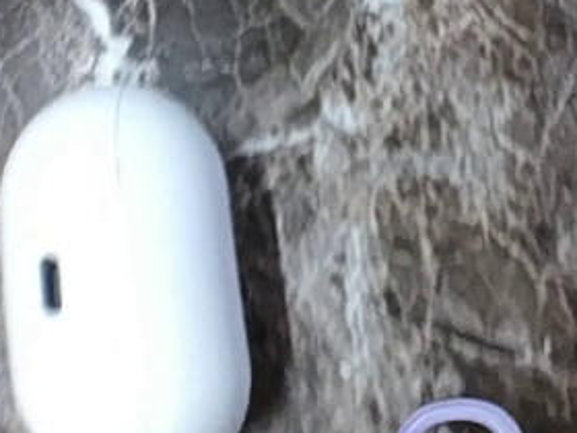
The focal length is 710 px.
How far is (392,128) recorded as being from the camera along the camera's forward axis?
0.412 ft

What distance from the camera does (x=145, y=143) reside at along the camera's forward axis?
10.7cm

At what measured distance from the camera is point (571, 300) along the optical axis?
0.117 metres

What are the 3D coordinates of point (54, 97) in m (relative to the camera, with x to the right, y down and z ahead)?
(-0.047, -0.022, 0.134)

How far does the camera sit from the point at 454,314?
0.119 meters

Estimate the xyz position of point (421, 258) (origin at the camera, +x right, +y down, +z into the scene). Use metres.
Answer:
(0.023, 0.007, 0.122)

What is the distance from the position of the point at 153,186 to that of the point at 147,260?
0.44 inches

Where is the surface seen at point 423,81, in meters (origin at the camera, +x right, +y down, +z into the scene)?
(0.025, -0.025, 0.126)

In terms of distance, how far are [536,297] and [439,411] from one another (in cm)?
2.6

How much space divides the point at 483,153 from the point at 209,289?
5.4 centimetres

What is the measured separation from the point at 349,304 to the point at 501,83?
49 mm

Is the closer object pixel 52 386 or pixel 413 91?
pixel 52 386

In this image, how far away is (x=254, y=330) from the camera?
0.123 metres

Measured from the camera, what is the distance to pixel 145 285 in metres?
0.103

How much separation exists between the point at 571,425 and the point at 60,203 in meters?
0.093

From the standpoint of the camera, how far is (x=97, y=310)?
0.102 meters

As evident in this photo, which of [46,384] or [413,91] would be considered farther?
[413,91]

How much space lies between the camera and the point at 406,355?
119mm

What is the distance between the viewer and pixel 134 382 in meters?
0.101

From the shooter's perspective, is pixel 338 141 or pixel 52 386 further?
pixel 338 141

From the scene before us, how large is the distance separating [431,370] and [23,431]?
7.6 cm
